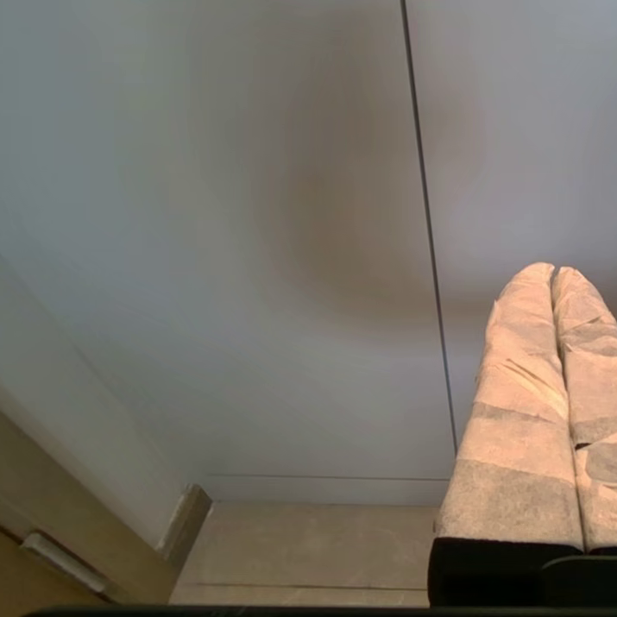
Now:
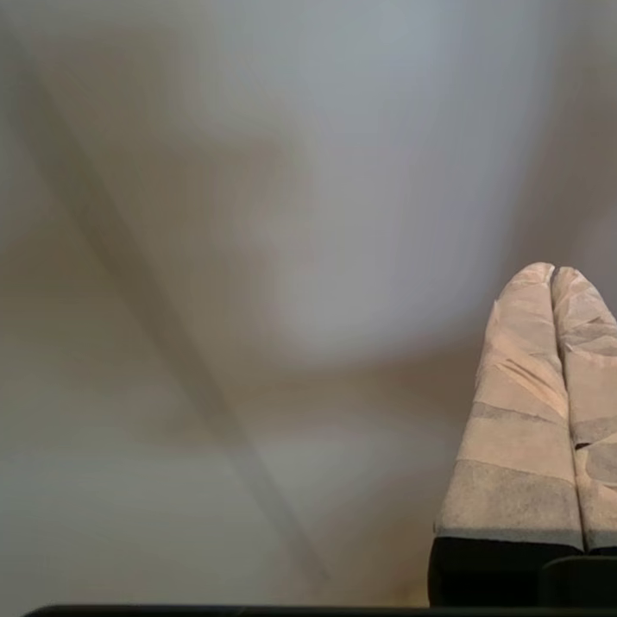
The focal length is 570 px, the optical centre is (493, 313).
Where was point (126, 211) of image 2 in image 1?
[439, 101]
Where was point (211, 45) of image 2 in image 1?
out of view
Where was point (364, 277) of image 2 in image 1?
[591, 198]
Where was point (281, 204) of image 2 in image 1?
[549, 119]
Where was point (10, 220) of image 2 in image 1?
[366, 92]
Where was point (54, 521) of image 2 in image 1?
[301, 343]
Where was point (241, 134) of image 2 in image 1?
[541, 53]
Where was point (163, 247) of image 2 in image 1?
[454, 135]
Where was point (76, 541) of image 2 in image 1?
[308, 366]
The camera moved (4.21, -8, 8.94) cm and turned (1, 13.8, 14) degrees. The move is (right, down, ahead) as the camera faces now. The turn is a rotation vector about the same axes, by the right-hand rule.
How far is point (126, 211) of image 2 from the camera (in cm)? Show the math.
Same point in image 1: (439, 101)
Lens distortion: small
Without the rotation = (439, 101) rotated by (-1, -13.8, -14) degrees = (244, 137)
Disparity in x = 244 - 126 = 118 px
Pixels from centre = 244 - 493 = -249 px
Depth = (focal length * move right - pixels from centre * move ahead) / disparity = (570 * 4.21 - (-249) * 8.94) / 118 = (2399.7 - (-2226.06)) / 118 = 4625.76 / 118 = 39.2 cm
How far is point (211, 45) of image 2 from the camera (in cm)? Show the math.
Same point in image 1: out of view, so can't triangulate
Estimated depth ≈ 34.0 cm
